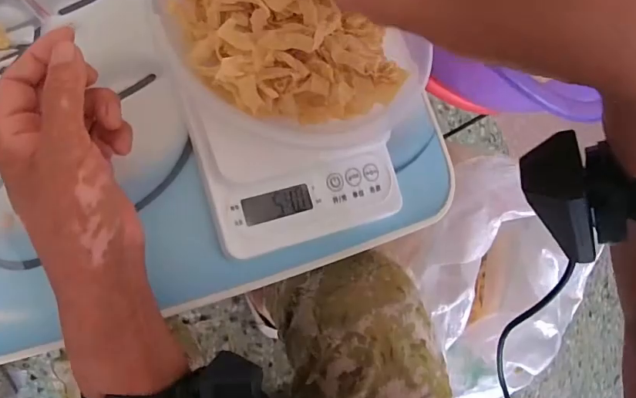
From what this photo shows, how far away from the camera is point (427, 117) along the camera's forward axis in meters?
0.393

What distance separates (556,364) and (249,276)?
42.92 inches

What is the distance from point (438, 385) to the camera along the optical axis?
40.2 centimetres

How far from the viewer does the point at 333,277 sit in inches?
15.01

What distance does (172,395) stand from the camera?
0.791ft

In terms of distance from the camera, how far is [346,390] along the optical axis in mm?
380

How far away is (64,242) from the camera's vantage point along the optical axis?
0.646ft

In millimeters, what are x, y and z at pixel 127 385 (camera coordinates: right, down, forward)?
(-99, 102, 227)

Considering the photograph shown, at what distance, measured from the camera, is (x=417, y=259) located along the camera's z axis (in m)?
0.546

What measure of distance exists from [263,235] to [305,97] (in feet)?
0.299

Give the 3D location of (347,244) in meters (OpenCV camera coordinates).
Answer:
(0.021, 0.031, 0.334)

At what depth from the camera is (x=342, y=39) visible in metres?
0.256

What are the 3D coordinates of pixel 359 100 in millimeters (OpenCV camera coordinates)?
(25, -55, 267)

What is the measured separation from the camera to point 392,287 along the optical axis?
37.9 cm
